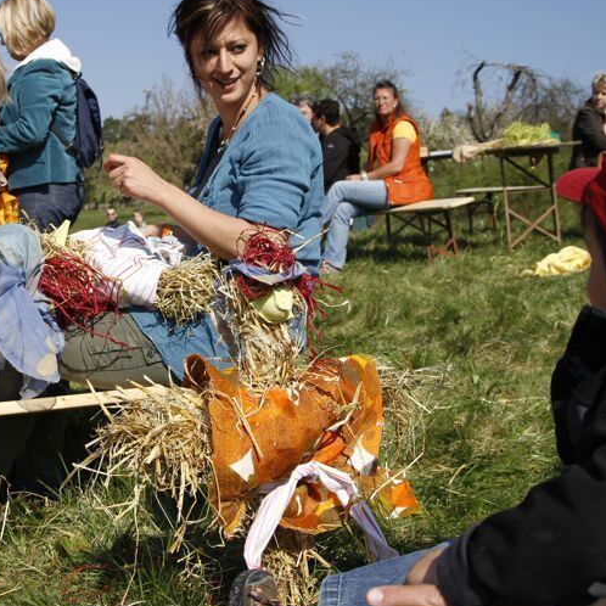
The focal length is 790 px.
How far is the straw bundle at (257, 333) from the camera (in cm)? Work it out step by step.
Edges: (265, 288), (265, 387)
Real span ≈ 30.3 cm
Span in pixels = 387 - 288 = 99 px
Distance = focal length · real span / span in pixels = 790 · 30.3 / 99 = 241.8 cm
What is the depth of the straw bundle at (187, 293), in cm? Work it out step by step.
Edges: (188, 257), (188, 322)
Real span ≈ 22.0 cm
Span in pixels = 322 - 257 = 65 px
Distance = focal length · real span / span in pixels = 790 · 22.0 / 65 = 267.4 cm
